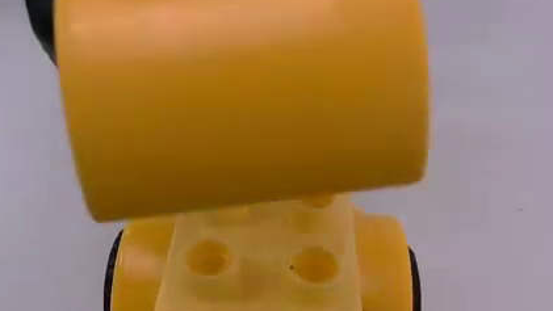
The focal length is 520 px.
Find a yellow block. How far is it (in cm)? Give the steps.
Pixel: (241, 43)
Endpoints: (57, 54), (419, 13)
Size in pixels = √((419 − 57)² + (54 − 13)²) = 364 px
Physical size ≈ 3.2 cm
Depth = focal length × physical size ÷ size in pixels = 520 × 3.2 ÷ 364 = 4.6 cm
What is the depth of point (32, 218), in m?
0.147
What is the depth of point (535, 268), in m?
0.135
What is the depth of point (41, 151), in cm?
16.9
